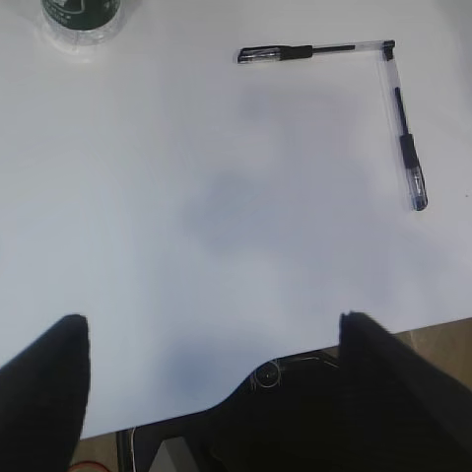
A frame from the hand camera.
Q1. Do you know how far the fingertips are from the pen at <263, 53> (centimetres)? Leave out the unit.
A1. 34.3

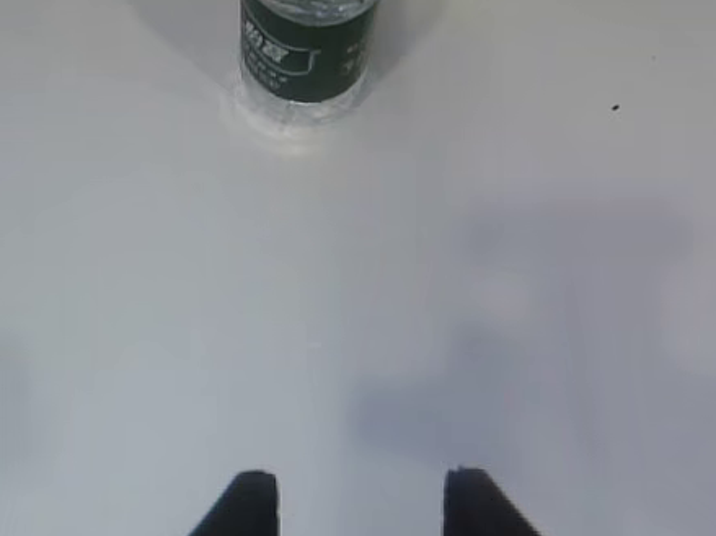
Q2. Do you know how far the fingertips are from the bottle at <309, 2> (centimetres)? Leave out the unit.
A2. 23.6

